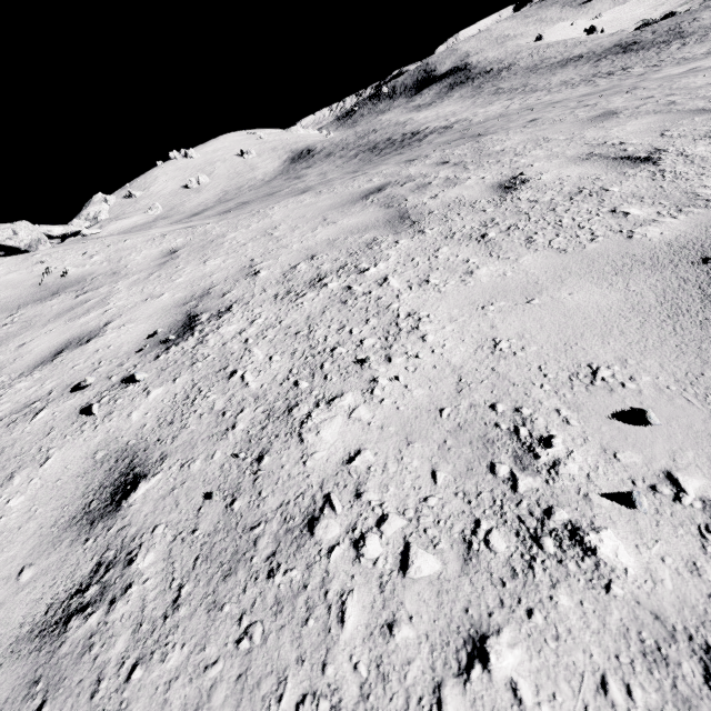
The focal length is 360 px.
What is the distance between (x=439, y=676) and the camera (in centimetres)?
71

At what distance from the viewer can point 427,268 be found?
92.7 inches

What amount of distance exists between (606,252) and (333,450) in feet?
6.08

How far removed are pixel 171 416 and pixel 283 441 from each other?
2.21ft

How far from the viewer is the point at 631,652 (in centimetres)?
67

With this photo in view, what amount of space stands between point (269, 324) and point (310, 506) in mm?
1345

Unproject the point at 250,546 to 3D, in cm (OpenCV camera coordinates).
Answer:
(-31, 55, 103)

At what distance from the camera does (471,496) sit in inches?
39.3

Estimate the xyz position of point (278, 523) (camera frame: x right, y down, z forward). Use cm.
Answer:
(-23, 51, 107)

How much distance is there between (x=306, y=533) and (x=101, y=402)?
1563 millimetres

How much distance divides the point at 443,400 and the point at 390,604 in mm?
692

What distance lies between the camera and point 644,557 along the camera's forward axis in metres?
0.79

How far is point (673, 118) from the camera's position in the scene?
434 cm

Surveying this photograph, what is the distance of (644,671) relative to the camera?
2.14 feet

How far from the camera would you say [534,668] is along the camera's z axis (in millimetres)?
688

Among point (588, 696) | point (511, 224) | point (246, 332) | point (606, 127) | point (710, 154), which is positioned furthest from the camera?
point (606, 127)

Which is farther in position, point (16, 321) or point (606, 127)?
point (606, 127)

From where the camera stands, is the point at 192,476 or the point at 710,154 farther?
the point at 710,154

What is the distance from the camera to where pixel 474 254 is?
235cm

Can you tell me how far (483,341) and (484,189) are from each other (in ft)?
9.03

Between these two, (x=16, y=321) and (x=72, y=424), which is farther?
(x=16, y=321)

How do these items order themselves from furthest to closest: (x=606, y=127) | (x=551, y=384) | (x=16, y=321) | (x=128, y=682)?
(x=606, y=127) > (x=16, y=321) > (x=551, y=384) > (x=128, y=682)

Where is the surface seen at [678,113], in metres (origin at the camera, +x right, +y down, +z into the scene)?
(4.09, -3.06, 4.51)
